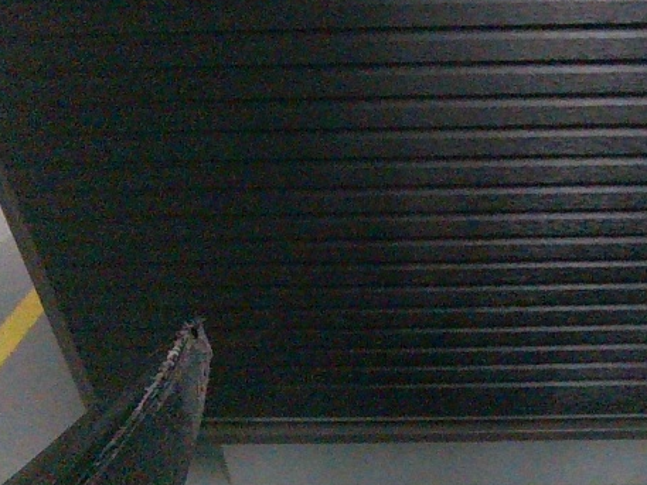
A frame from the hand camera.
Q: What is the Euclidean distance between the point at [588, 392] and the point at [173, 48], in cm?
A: 45.2 cm
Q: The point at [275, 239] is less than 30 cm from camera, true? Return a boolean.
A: false
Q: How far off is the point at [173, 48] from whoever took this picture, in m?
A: 0.363 m
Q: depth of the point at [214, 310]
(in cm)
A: 47.5 cm
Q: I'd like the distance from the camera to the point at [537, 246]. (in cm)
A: 42.5 cm
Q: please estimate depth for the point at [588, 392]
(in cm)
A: 50.6 cm
